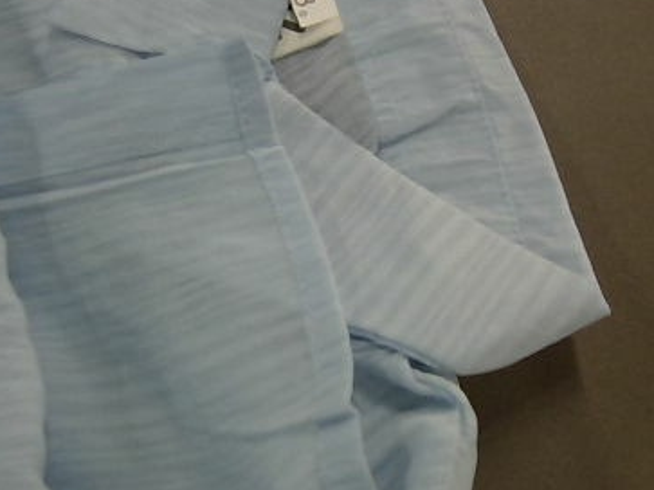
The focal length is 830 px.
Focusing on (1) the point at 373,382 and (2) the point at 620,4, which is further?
(2) the point at 620,4

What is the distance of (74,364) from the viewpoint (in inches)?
7.83

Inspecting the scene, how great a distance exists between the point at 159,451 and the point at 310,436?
0.035 meters

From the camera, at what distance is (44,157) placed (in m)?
0.217

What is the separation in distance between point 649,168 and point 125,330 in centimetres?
14.0

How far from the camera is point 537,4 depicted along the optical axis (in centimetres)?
23.5

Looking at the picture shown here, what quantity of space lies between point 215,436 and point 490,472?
2.53 inches

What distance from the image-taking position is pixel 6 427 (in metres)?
0.188

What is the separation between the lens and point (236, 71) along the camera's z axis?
0.737 ft

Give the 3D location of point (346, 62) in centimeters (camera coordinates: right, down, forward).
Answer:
(0.5, -5.0, 22.8)

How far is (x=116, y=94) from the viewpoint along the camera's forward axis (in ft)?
0.731

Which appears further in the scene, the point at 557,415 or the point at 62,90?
the point at 62,90

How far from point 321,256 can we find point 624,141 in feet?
0.286

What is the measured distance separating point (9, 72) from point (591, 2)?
0.535ft

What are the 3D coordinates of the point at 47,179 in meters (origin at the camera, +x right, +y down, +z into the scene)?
(-0.072, -0.017, 0.215)

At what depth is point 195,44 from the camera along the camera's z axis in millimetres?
229

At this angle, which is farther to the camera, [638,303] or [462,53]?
[462,53]

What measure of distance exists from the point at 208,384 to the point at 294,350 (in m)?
0.022

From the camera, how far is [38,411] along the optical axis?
19.1cm

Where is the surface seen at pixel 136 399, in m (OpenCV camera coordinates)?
(-0.045, 0.036, 0.196)

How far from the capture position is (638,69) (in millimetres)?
229
